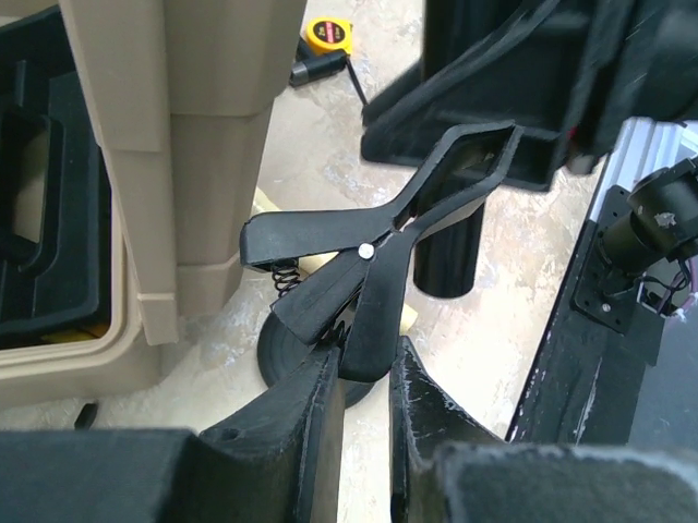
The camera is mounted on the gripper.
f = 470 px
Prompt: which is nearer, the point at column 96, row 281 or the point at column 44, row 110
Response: The point at column 96, row 281

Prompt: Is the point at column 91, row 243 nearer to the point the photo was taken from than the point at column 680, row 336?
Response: Yes

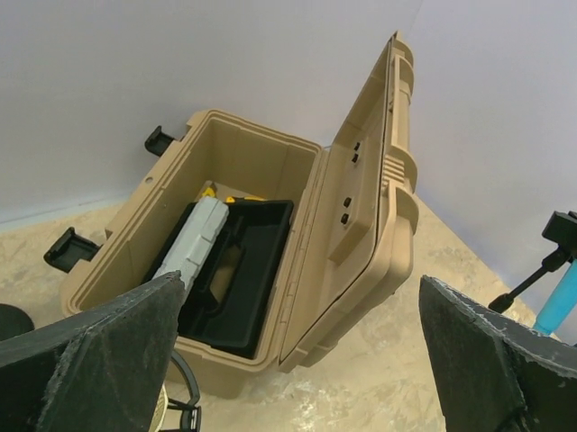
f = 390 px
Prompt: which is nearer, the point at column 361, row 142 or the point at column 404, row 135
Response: The point at column 404, row 135

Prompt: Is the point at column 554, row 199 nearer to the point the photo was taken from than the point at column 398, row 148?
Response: No

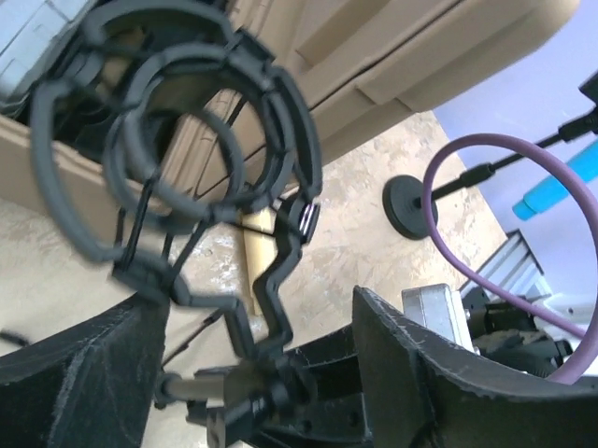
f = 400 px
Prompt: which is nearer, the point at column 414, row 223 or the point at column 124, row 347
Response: The point at column 124, row 347

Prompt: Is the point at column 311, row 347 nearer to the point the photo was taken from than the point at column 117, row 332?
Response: No

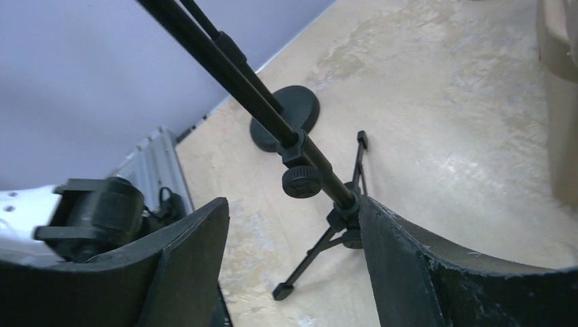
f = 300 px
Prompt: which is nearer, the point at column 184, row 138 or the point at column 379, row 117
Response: The point at column 379, row 117

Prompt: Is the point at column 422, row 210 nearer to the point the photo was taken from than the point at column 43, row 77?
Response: Yes

